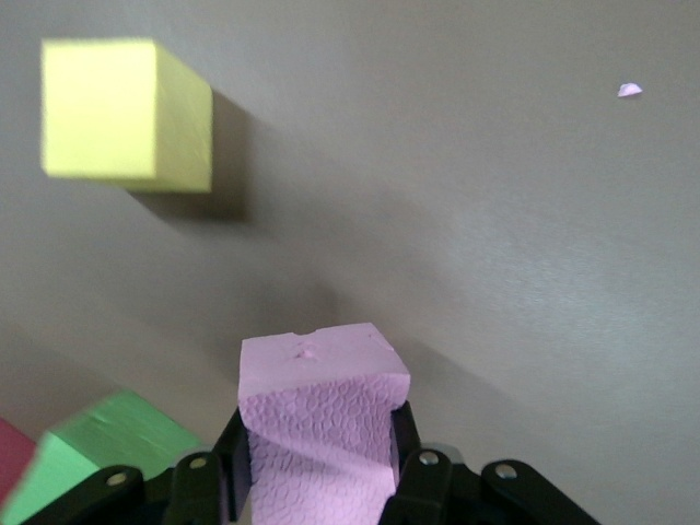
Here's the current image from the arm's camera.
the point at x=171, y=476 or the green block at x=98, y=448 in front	the point at x=171, y=476
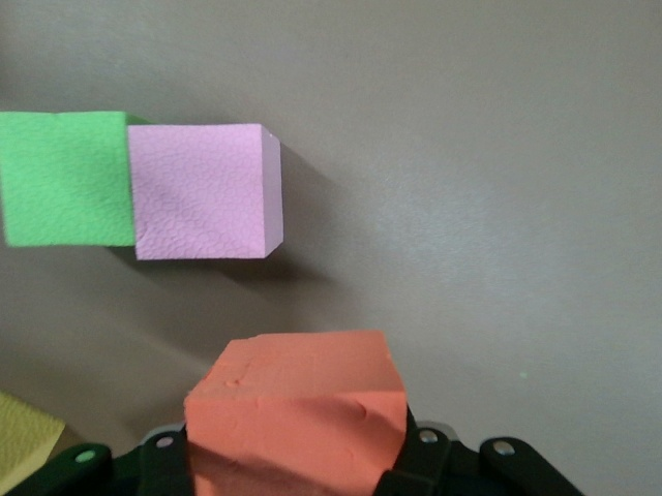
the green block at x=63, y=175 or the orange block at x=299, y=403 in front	the orange block
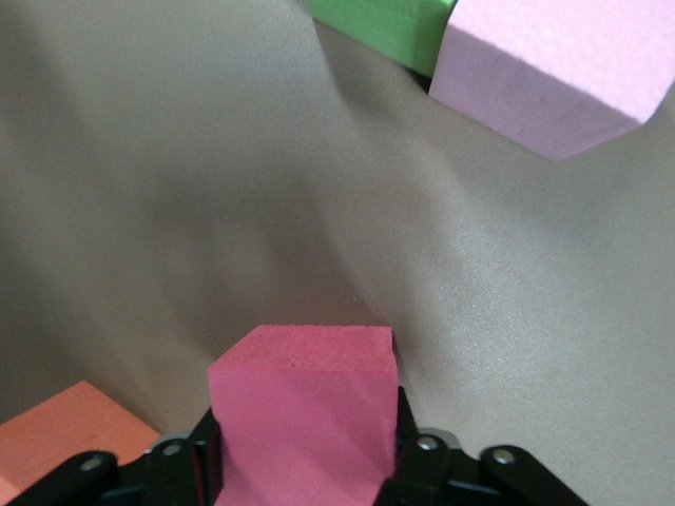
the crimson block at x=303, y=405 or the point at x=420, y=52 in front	the crimson block at x=303, y=405
